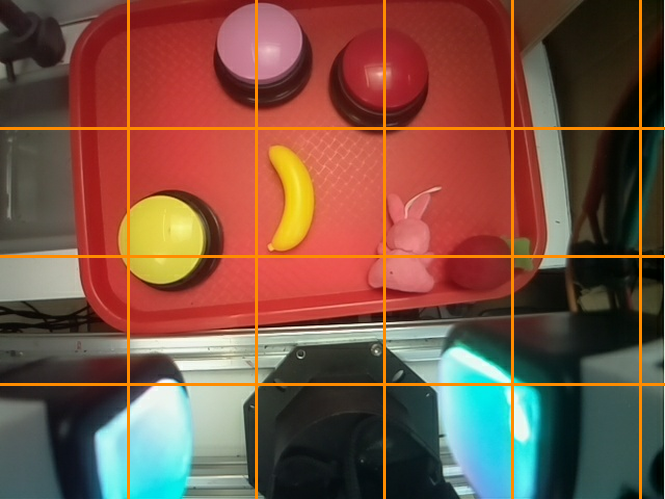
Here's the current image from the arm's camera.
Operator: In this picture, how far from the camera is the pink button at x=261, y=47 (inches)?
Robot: 10.5 inches
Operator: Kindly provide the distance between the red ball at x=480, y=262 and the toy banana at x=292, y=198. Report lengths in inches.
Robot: 6.2 inches
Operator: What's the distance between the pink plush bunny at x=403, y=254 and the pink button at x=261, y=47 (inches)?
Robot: 7.9 inches
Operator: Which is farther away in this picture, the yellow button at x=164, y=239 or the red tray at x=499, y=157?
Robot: the red tray
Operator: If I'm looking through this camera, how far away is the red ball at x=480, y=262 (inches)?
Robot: 10.6 inches
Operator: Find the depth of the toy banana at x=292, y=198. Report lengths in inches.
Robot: 10.9 inches
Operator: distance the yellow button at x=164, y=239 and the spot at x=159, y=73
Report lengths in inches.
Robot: 6.2 inches
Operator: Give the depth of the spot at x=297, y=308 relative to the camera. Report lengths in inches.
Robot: 11.3 inches
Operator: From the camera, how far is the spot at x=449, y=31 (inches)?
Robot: 12.2 inches
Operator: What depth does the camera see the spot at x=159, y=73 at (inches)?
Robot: 11.7 inches
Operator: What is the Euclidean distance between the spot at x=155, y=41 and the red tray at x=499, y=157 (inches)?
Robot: 13.1 inches
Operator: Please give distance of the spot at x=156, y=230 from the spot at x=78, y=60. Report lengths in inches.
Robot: 7.1 inches
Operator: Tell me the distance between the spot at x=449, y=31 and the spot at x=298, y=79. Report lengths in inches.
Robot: 6.1 inches
